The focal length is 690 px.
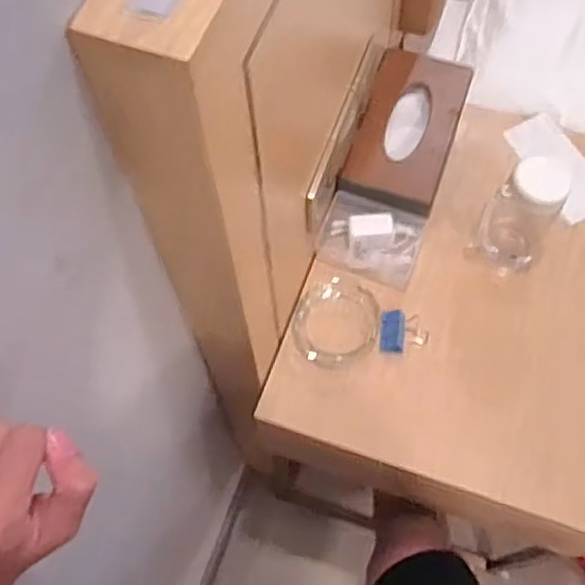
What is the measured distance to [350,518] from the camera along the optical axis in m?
1.306

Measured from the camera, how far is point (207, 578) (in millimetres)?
1314

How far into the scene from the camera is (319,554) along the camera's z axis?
130.9 cm

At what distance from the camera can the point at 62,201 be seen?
1.365ft

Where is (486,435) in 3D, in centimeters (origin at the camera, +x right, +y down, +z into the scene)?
(22.5, 16.3, 79.4)

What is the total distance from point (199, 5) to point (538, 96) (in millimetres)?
787

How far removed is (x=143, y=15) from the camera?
14.13 inches

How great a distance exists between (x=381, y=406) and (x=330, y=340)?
0.099 metres

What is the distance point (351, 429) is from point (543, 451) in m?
0.218

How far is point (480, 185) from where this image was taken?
0.935 meters

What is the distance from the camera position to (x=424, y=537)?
82.1 centimetres

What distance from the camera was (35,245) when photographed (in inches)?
16.21

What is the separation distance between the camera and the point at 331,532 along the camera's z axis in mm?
1312

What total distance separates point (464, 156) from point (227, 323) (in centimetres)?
49.7

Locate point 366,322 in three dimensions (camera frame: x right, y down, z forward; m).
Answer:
(0.093, 0.035, 0.842)

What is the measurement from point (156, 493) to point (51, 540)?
0.461 metres

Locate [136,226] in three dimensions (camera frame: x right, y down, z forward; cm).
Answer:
(-11.1, -4.9, 50.1)

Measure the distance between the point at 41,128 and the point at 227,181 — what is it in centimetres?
12.2
